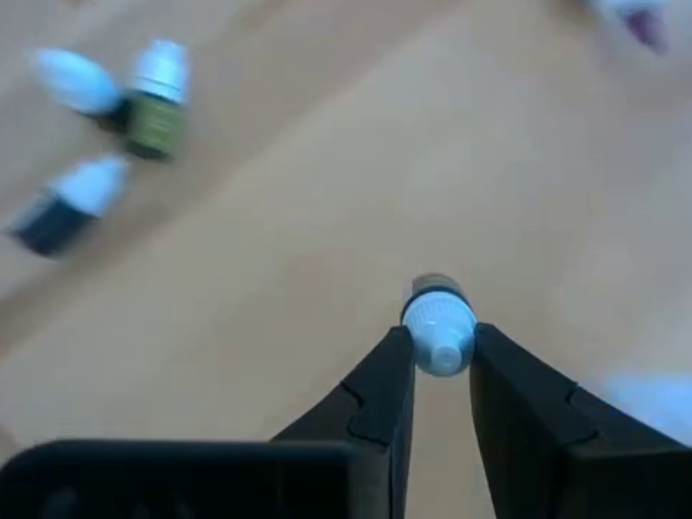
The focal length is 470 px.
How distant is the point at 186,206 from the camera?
207 millimetres

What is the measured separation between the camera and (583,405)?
64 mm

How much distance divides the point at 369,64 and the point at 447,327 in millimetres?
157

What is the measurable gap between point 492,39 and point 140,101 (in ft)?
0.534

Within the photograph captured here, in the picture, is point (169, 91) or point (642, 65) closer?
point (169, 91)

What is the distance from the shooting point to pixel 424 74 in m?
0.220

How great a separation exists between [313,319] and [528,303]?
105 mm

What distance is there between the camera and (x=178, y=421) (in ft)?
0.673

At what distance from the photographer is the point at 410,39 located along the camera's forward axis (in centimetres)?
22.0

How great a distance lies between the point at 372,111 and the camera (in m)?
0.217

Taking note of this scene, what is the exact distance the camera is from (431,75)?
0.221m

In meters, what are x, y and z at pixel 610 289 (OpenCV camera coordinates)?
(0.136, 0.015, 0.229)

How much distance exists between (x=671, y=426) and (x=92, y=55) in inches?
12.92

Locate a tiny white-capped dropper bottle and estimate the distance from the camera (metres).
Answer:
(436,330), 0.102 metres

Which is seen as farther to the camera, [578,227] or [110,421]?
[578,227]

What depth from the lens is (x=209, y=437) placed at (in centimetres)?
20.6

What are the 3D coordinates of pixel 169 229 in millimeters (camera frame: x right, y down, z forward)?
(-75, -13, 206)
